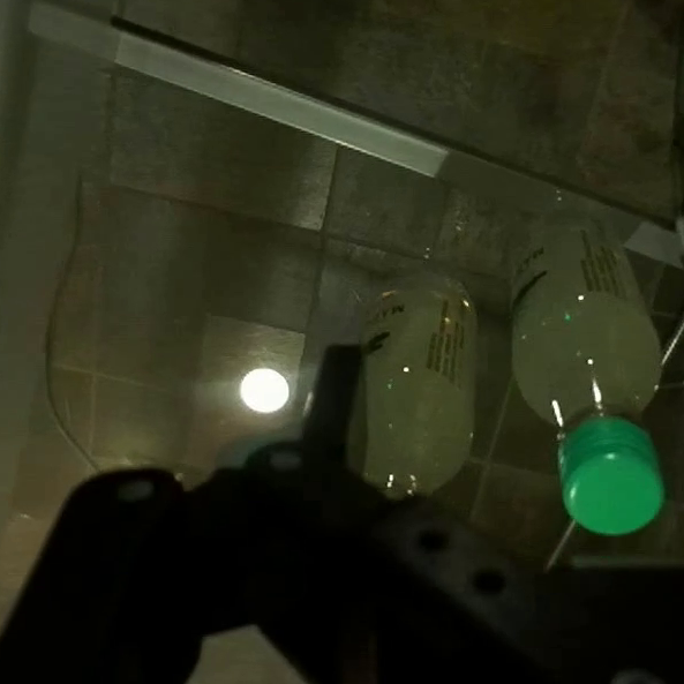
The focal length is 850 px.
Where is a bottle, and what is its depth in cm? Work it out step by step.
Location: (584, 354)
Endpoints: (514, 375), (660, 374)
Size in the image = sqrt((660 - 514)**2 + (375 - 374)**2) = 146 px
Physical size ~ 4.6 cm
Distance from the camera = focal length * physical size / size in the image = 850 * 4.6 / 146 = 26.8 cm
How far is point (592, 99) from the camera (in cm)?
109.9
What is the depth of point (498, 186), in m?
0.37
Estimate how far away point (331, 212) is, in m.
0.39
